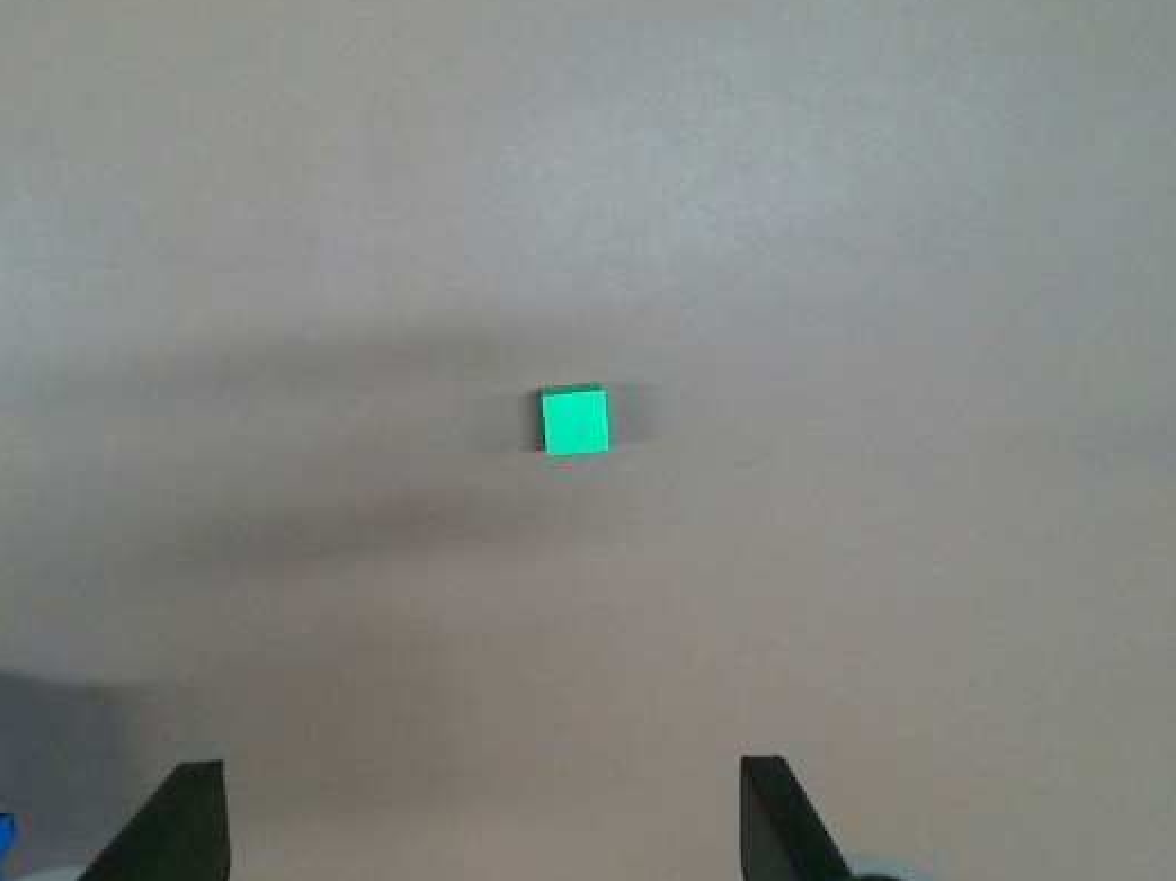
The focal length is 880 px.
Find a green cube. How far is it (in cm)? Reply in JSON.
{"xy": [573, 408], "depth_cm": 49.9}
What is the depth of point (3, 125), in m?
0.488
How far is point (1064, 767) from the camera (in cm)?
57.2
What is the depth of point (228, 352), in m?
0.517
